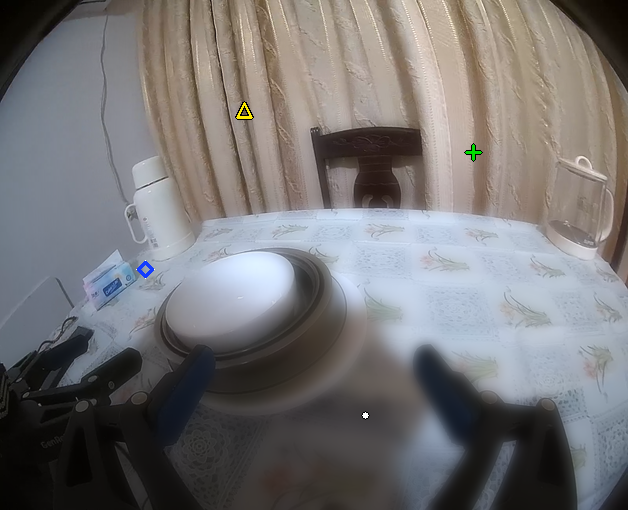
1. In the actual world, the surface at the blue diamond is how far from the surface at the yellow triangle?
62.7 centimetres
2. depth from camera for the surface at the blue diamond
46.8 centimetres
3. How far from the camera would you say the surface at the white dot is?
16.4 centimetres
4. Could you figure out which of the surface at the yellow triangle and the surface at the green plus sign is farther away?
the surface at the yellow triangle
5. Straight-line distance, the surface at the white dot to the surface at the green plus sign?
66.0 centimetres
